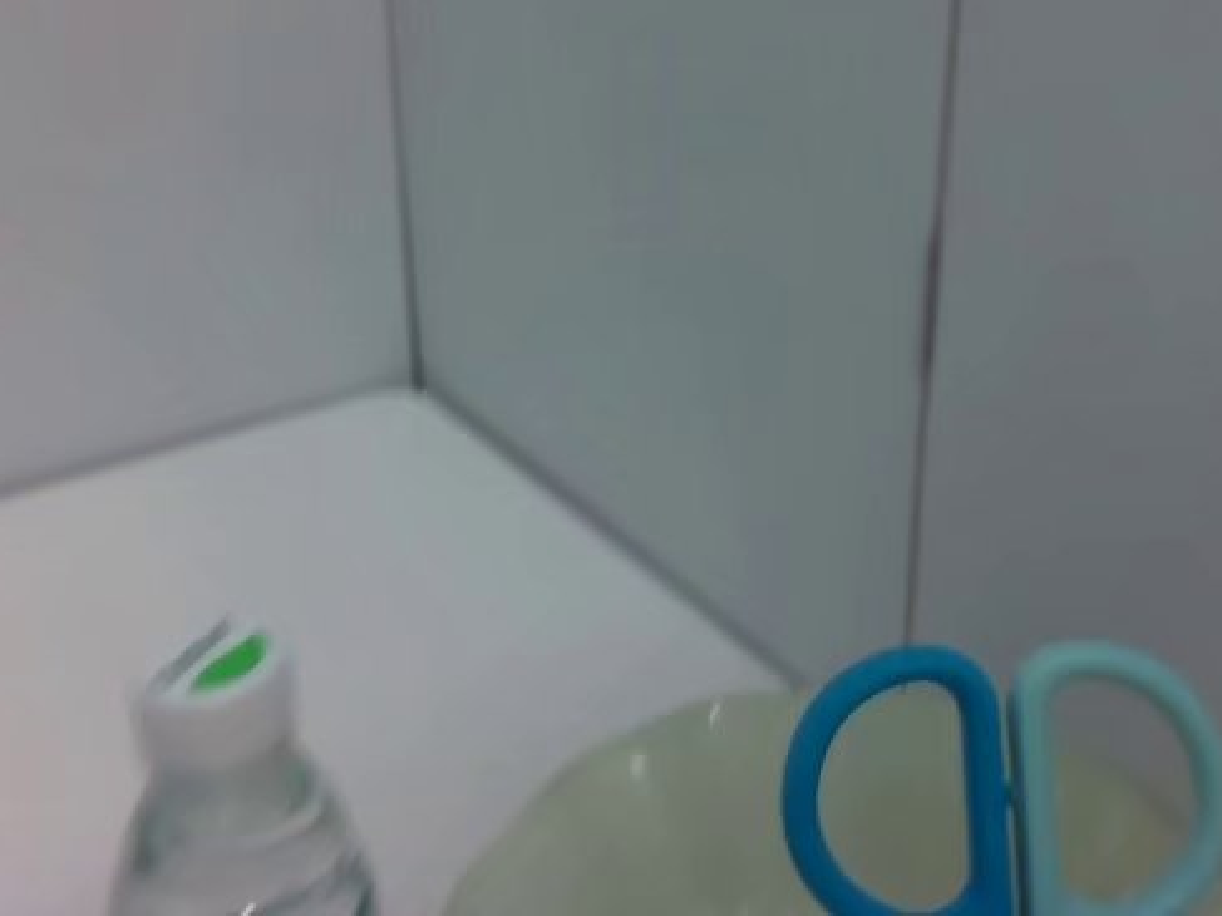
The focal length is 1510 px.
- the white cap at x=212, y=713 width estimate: 3.4 centimetres
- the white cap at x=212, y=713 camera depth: 30.7 centimetres
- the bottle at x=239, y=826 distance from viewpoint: 32.3 centimetres
